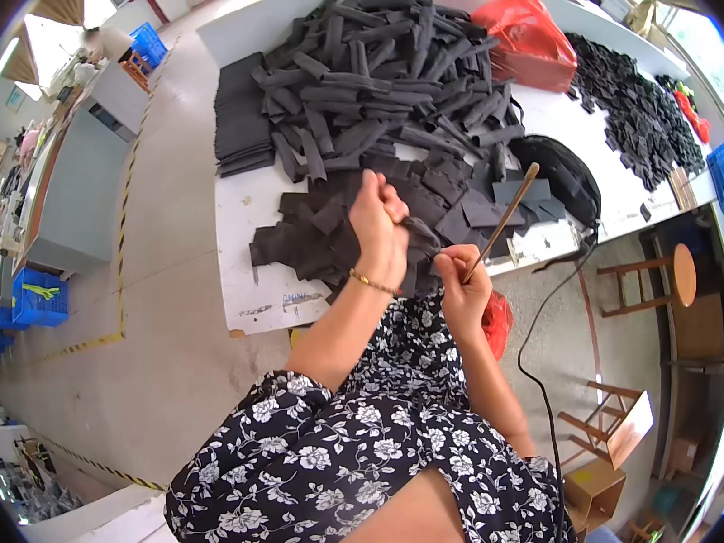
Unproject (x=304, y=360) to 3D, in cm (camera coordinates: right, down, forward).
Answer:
(-8.0, 12.2, 36.7)

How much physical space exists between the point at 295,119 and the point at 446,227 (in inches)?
17.05

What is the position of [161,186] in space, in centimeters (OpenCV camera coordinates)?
(-137.8, -58.5, 148.7)

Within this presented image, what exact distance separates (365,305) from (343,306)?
28 millimetres

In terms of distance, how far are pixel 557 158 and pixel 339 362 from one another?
636 mm

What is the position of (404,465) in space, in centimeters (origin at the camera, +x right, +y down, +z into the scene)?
(3.9, 17.9, 21.0)

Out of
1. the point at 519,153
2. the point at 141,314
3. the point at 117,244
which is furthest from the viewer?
the point at 117,244

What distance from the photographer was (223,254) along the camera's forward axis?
0.575 meters

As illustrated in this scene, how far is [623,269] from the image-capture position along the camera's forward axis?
1127mm

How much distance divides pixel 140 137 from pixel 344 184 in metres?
2.567

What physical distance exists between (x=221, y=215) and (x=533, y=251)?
0.724 m

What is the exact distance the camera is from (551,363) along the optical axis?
119.6 centimetres

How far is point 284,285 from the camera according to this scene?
557 mm

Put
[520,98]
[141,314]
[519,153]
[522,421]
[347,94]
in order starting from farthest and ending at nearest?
[141,314] > [520,98] > [519,153] > [347,94] > [522,421]

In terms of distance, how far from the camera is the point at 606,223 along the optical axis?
0.519m

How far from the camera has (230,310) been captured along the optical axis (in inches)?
21.89

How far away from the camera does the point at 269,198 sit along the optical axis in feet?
1.911

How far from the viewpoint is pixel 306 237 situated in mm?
527

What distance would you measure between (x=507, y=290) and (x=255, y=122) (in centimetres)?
130.8

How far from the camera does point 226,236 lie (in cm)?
58.4

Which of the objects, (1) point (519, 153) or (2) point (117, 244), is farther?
(2) point (117, 244)

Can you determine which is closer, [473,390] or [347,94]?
[473,390]

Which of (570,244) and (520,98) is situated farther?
(520,98)
